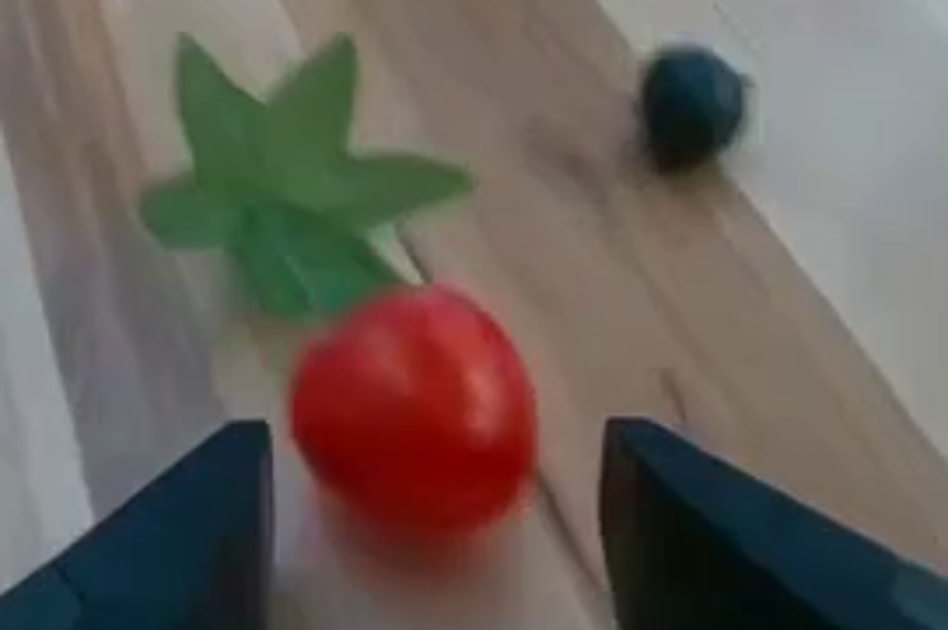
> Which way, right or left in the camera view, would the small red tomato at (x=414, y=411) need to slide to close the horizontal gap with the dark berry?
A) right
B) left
A) right
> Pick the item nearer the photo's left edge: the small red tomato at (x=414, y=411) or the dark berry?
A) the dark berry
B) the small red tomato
B) the small red tomato
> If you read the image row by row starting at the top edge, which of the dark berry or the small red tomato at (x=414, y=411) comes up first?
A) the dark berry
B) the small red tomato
A) the dark berry
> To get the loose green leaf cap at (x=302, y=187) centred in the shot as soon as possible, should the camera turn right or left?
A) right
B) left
B) left
